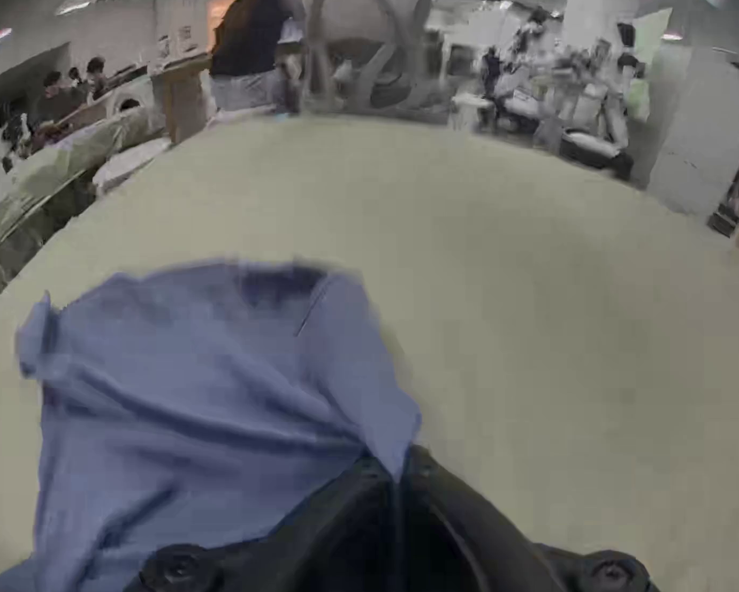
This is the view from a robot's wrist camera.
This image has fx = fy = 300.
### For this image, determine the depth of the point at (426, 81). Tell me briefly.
0.849 metres.

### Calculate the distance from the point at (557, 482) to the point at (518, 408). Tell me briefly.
Roughly 0.067 metres in a straight line.

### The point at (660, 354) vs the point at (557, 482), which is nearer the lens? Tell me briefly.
Should be the point at (557, 482).

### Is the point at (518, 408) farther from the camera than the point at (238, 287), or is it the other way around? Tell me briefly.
The point at (238, 287).

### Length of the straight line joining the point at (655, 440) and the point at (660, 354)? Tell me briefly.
Around 0.125 metres.

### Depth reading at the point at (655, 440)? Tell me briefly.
Maybe 0.172 metres.

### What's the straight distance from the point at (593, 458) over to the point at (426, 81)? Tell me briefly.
Straight line: 1.083 metres.

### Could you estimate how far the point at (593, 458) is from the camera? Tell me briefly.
Roughly 0.172 metres.

